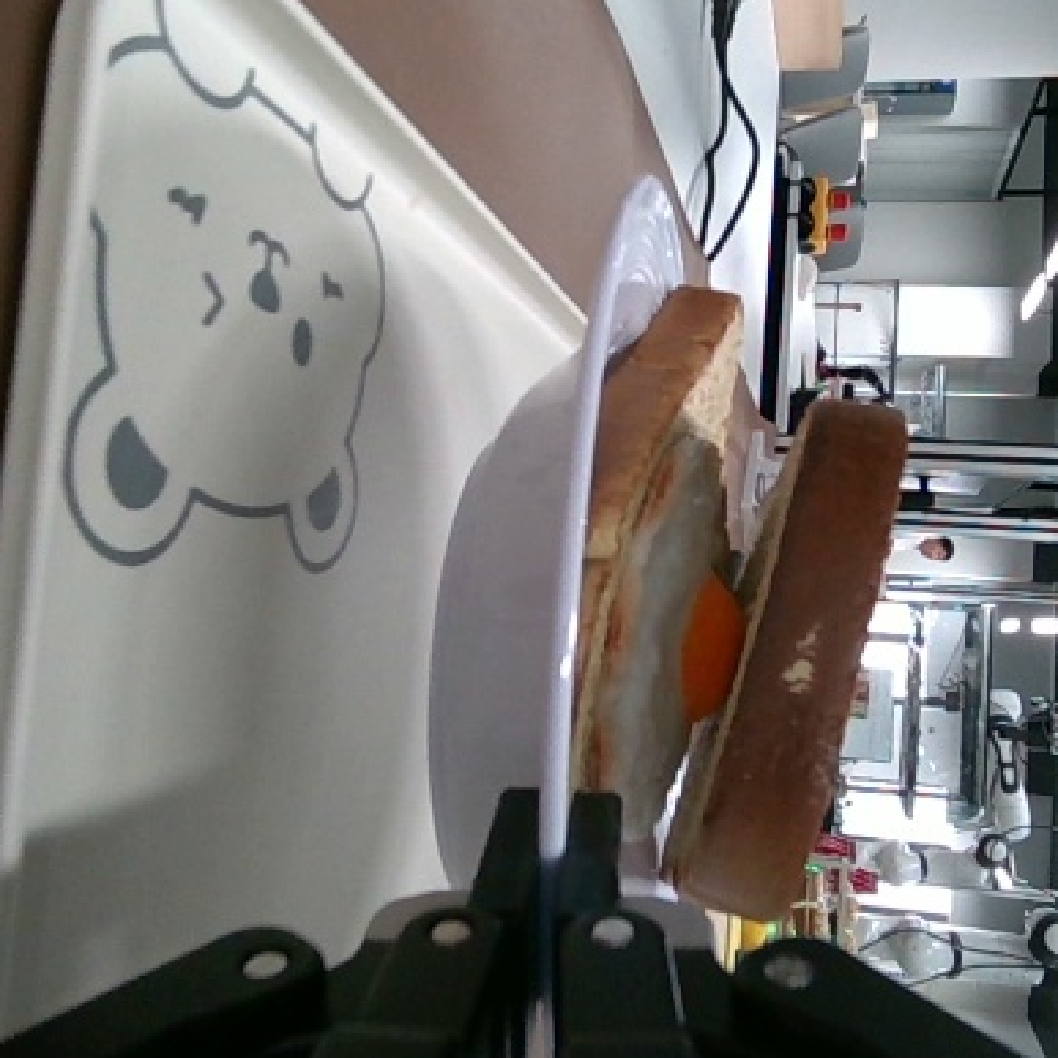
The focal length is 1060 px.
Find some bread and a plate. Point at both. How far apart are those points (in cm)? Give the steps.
Bread: pixel (764, 761), depth: about 17.0 cm
Plate: pixel (515, 556), depth: about 16.2 cm
Offset across the image: about 5.1 cm
Depth offset = 17.0 - 16.2 = 0.8 cm
Total distance = sqrt(offset across the image^2 + depth offset^2) = sqrt(5.1^2 + 0.8^2) = 5.2 cm
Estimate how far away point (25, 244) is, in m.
0.160
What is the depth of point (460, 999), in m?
0.104
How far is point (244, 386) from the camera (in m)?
0.217
